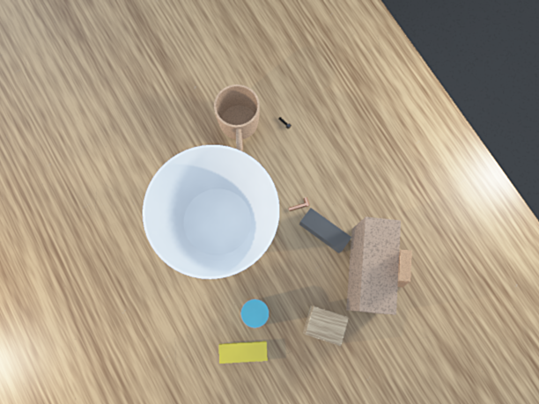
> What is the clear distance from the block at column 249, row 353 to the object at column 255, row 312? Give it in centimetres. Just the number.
2.5
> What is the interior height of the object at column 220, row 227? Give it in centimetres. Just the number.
10.0
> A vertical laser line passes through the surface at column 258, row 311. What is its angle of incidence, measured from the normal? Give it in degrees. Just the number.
0
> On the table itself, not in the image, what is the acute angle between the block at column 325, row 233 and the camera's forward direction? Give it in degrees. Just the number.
56
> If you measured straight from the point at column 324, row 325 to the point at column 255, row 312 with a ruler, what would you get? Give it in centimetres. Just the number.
11.0
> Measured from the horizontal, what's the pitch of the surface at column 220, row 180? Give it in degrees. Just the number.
65
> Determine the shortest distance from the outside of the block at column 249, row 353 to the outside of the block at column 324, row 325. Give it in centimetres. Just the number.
6.2
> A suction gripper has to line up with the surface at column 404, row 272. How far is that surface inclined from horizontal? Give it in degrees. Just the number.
14
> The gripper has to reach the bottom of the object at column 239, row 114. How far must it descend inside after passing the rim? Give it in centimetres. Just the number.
6.8
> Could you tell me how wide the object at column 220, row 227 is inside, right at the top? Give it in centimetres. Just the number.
20.3
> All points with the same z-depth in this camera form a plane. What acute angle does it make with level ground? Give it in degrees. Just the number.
13
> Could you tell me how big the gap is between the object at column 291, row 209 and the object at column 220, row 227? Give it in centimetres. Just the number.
5.8
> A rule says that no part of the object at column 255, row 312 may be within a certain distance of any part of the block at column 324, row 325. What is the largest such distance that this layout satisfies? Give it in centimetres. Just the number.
6.3
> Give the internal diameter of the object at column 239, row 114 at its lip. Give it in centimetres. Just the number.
7.0
